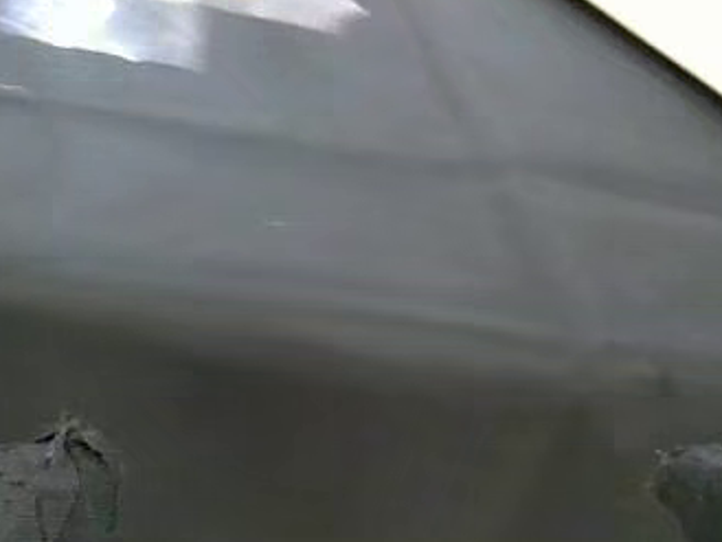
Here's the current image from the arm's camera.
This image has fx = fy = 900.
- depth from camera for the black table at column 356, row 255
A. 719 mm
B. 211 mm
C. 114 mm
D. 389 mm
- B
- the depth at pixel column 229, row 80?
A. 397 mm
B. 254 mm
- B
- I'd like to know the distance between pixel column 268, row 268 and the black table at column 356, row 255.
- 23 mm.
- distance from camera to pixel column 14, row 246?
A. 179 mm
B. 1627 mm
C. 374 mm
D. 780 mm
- A
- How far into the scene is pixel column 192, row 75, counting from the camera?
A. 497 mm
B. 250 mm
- B
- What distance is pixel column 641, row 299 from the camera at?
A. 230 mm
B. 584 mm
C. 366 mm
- A
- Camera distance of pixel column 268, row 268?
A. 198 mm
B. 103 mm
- A
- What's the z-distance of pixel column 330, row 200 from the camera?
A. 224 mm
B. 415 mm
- A
